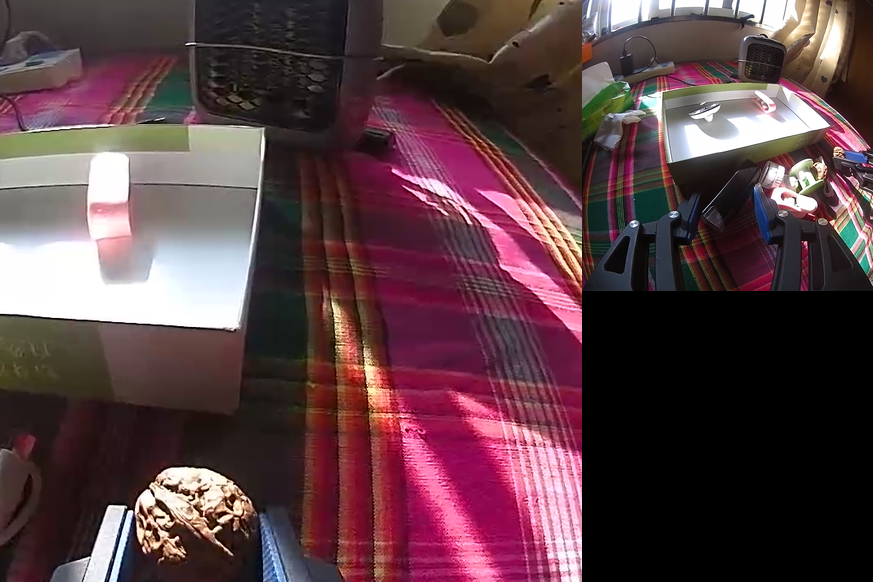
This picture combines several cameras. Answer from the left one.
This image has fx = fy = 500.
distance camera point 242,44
~27.7 cm
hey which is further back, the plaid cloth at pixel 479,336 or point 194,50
Point 194,50
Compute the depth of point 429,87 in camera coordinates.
~51.7 cm
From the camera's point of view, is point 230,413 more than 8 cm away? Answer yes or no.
Yes
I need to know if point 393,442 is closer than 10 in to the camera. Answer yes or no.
Yes
